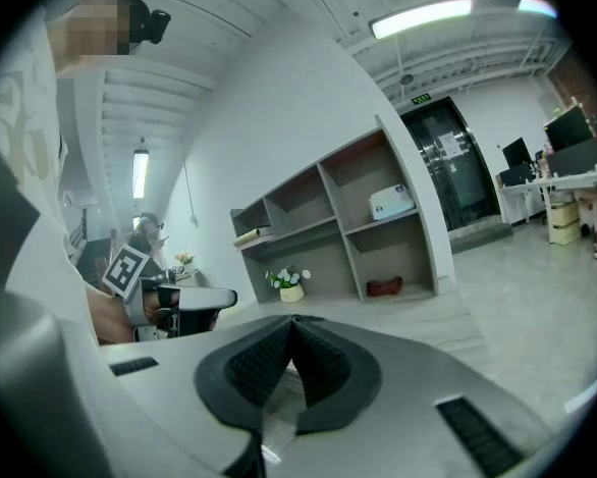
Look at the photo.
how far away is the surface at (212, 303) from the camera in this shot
17.7 cm

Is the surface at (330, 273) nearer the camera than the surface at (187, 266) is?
yep

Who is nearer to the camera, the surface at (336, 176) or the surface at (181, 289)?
the surface at (181, 289)

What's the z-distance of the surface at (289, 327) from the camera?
9.7 cm

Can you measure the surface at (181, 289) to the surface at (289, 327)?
15.9 cm

